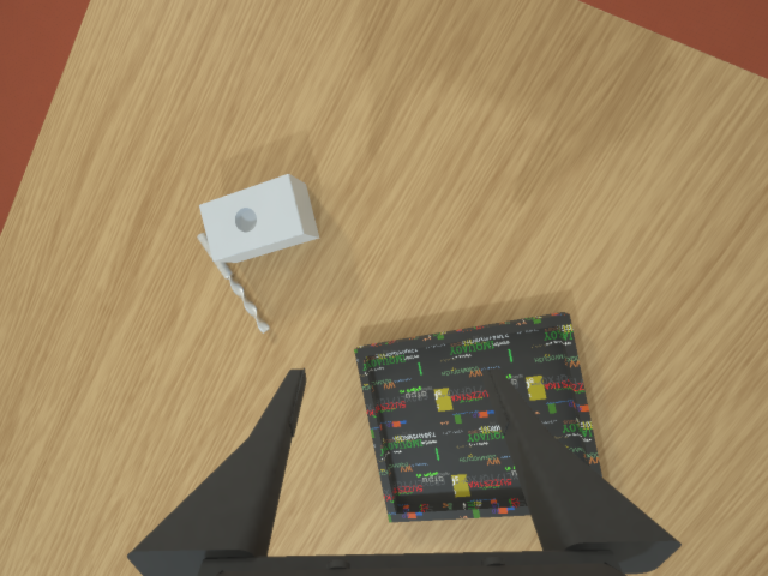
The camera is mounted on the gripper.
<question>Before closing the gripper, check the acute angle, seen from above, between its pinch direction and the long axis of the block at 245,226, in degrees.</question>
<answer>15</answer>
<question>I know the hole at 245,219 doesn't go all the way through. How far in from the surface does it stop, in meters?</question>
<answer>0.005</answer>
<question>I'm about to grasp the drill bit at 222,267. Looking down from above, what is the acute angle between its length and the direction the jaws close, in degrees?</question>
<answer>53</answer>
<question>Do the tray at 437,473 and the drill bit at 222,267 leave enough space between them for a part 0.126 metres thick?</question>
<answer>No.</answer>
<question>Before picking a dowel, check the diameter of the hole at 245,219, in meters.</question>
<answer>0.015</answer>
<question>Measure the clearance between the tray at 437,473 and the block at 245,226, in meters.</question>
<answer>0.076</answer>
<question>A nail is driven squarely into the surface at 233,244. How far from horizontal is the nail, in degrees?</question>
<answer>90</answer>
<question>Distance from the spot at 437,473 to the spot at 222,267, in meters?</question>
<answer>0.195</answer>
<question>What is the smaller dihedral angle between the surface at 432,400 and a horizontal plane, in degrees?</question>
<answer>0</answer>
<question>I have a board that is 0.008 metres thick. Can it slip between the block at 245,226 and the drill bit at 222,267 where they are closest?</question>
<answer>No.</answer>
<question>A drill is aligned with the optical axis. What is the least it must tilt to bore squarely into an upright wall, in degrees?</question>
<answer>78</answer>
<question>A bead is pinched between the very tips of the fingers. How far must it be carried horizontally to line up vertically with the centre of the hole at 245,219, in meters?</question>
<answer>0.126</answer>
